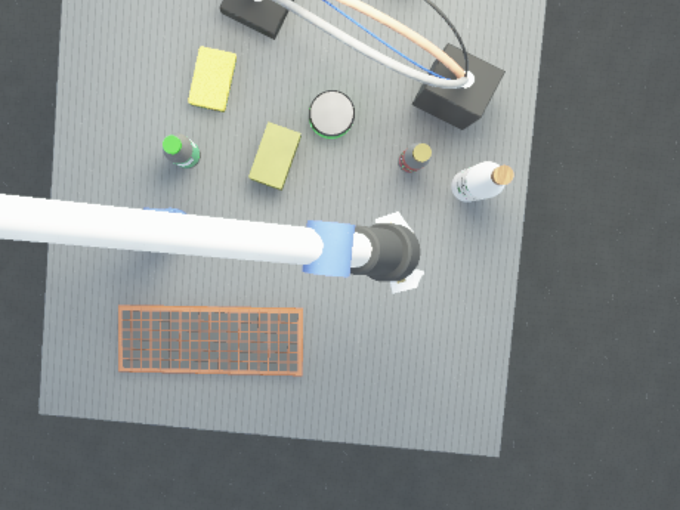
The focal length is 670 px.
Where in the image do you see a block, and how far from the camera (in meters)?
[275,155], 1.223 meters

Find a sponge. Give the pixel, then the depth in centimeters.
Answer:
(212,79), 124.2 centimeters

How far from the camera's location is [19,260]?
2.094 metres

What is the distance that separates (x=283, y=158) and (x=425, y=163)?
0.252m

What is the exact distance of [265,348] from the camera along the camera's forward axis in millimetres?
1270

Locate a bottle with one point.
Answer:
(414,157)

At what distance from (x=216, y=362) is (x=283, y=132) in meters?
0.451

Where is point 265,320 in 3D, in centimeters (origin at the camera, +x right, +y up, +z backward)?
(-14.2, -12.4, -126.9)

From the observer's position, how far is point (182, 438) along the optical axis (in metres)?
2.138

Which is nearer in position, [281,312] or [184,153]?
[184,153]

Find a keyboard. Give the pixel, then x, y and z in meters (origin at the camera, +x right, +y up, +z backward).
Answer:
[210,340], at (-0.248, -0.165, -1.267)

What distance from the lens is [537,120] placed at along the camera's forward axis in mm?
2164

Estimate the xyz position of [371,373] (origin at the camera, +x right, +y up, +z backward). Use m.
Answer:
(0.060, -0.228, -1.299)

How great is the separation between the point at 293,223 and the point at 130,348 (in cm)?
39.5

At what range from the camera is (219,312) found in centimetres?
126.7

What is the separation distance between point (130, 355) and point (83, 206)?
2.221ft

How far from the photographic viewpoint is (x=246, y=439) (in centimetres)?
214.9

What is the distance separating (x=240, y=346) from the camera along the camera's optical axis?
1268 millimetres

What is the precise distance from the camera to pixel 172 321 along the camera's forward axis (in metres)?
1.260
